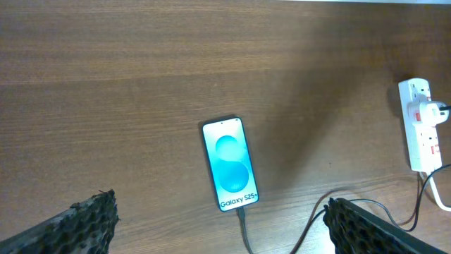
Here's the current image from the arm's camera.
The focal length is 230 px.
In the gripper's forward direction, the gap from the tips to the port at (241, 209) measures 9.3 inches.
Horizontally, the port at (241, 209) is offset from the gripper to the right.
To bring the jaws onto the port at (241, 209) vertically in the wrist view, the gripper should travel 9.6 inches down.
